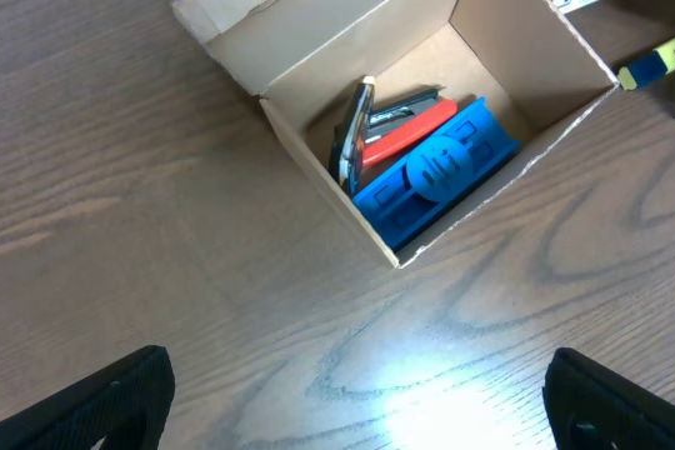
Q: do i go right to grab the box located at (498, 49)? Write 1 for yes and 0 for no.
A: 1
Q: What's the planar correction from the current tool axis to the red pen, in cm? Count right and down as positive.
A: (+6, +0)
Q: What's the approach-axis offset to the red pen from the fingertips, in cm?
A: 27
Q: From the tips of the fingers, how far forward along the approach axis is the box located at (498, 49), in cm?
A: 29
Q: Based on the wrist camera, what up or down move of the end effector aligns it with the box located at (498, 49), in cm? Positive means down.
A: -6
